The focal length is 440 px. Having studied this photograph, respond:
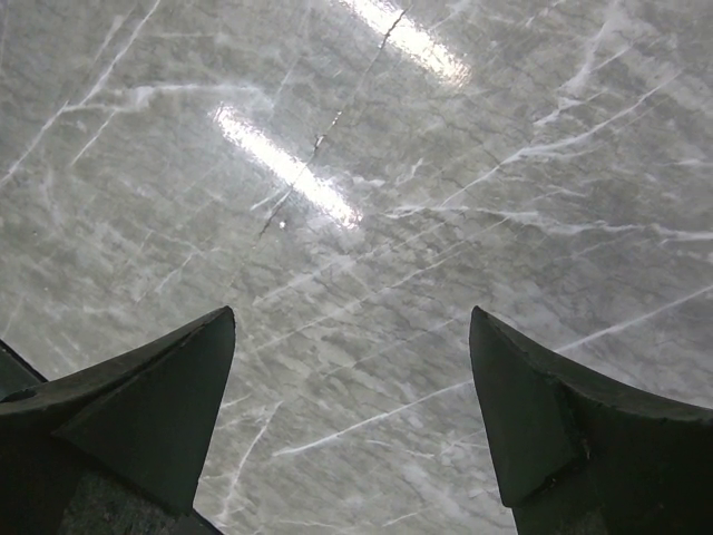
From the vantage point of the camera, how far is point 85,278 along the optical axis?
0.329 metres

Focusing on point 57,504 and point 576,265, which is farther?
point 576,265

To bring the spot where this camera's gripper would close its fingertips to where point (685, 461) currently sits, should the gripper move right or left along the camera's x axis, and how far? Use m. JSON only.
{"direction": "right", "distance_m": 0.042}

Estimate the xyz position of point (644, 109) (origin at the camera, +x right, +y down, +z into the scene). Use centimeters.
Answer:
(13.1, -7.3, 20.3)

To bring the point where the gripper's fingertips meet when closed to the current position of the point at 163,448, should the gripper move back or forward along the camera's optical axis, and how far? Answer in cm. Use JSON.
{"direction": "back", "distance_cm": 5.0}

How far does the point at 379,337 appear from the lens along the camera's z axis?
0.273 metres

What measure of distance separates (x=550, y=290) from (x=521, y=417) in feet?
0.509

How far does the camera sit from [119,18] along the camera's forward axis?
265mm

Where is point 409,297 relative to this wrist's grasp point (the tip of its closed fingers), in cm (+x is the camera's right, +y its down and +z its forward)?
(3.1, 0.0, 11.2)

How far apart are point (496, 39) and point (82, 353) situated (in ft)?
1.220

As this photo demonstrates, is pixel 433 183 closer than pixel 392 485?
Yes

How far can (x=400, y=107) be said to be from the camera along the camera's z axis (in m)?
0.234

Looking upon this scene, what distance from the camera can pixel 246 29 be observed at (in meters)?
0.245

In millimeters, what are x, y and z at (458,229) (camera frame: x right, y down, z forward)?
(51, -20, 242)

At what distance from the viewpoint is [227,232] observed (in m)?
0.283

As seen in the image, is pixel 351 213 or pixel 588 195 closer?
pixel 588 195

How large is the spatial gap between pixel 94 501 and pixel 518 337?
0.327 feet

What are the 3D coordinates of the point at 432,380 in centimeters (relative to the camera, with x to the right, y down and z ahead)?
(4.2, 7.1, 27.1)

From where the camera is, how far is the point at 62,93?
290mm

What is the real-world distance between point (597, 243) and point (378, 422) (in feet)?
0.570

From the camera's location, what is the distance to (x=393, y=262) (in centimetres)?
25.8

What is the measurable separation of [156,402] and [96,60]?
0.897ft

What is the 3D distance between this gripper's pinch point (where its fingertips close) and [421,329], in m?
0.123

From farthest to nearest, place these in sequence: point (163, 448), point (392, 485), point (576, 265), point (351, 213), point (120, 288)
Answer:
point (120, 288) → point (392, 485) → point (351, 213) → point (576, 265) → point (163, 448)

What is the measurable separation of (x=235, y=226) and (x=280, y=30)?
118 mm

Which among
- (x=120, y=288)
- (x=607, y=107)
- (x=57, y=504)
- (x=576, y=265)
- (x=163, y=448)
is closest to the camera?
(x=57, y=504)

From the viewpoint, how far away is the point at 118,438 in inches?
3.20
